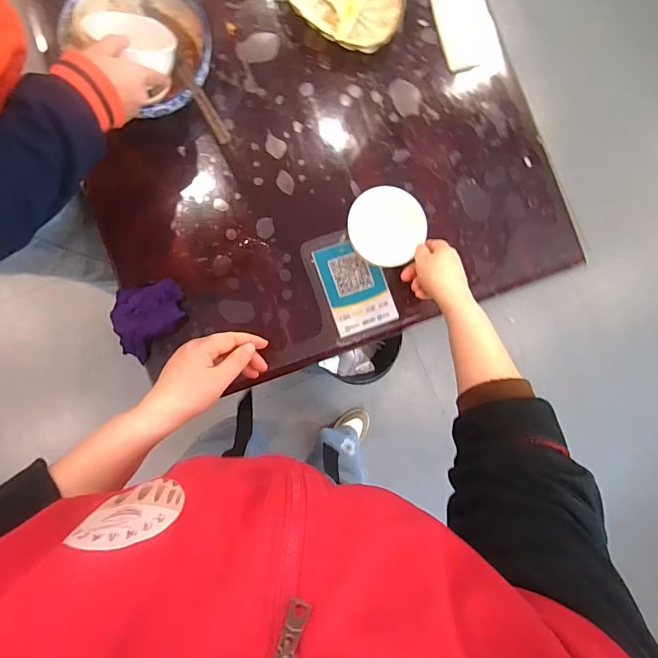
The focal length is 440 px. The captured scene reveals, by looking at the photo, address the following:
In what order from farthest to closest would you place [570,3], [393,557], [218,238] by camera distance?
1. [570,3]
2. [218,238]
3. [393,557]

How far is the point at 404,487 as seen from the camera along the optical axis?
52.08 inches

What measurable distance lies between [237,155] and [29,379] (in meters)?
1.075

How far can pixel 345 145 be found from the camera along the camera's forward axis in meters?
0.654

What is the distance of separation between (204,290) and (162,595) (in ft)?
1.530

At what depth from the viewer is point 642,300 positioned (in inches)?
61.54

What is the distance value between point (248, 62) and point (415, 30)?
0.842ft

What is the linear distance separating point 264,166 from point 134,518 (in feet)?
1.731

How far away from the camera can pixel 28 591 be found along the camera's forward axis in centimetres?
19.7

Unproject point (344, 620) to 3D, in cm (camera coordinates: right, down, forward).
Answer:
(0.8, 14.6, 21.9)

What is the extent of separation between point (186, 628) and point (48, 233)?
24.51 inches

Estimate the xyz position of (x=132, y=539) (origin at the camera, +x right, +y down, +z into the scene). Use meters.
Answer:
(-0.101, 0.109, 0.226)

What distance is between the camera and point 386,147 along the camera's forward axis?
2.169 feet

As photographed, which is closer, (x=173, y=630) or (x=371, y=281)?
(x=173, y=630)

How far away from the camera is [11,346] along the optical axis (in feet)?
4.156

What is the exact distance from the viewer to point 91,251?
0.765m

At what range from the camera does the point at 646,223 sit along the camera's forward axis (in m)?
1.549

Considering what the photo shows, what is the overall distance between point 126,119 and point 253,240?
0.211 meters

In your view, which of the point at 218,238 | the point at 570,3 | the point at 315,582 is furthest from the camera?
the point at 570,3

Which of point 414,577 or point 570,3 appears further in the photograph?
point 570,3

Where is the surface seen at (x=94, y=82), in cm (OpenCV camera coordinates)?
(-24.7, -25.9, 46.0)

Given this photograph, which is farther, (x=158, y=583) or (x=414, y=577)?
(x=414, y=577)

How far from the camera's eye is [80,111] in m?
0.455
